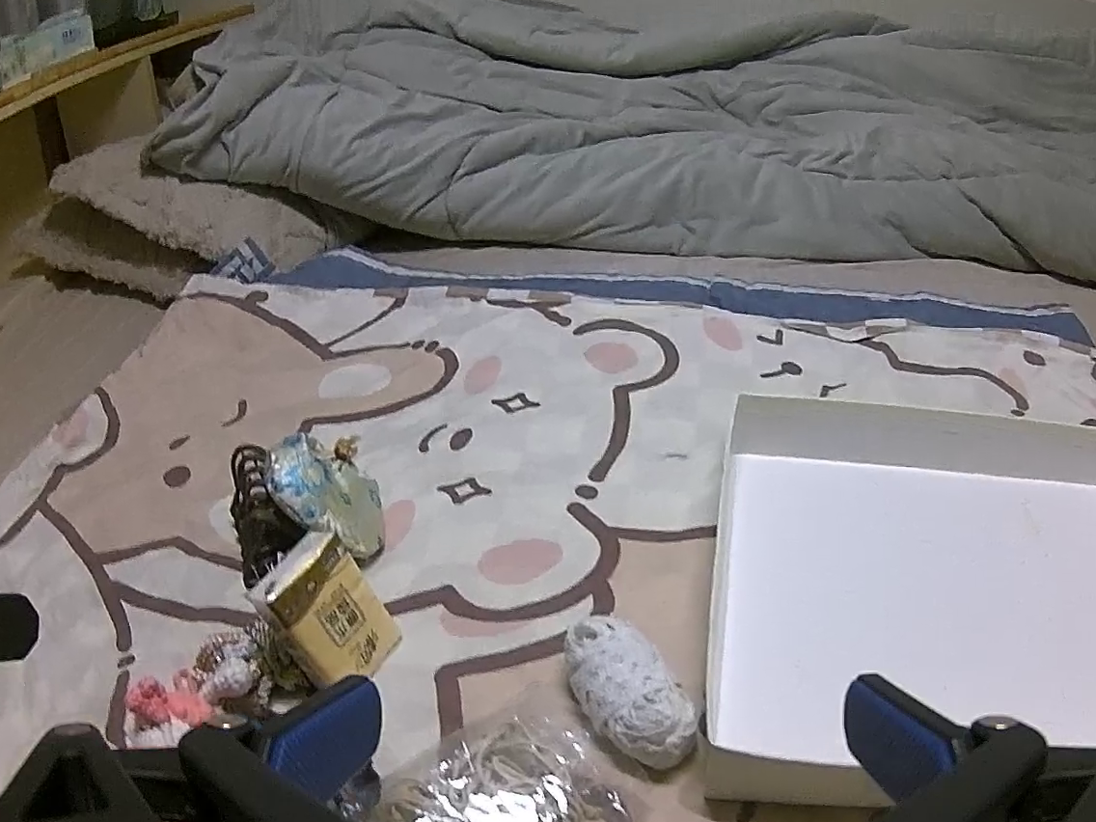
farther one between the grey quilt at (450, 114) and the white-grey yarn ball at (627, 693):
grey quilt
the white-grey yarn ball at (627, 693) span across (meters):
0.043
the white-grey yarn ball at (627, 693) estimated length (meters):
0.083
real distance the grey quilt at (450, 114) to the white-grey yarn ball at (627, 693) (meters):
0.761
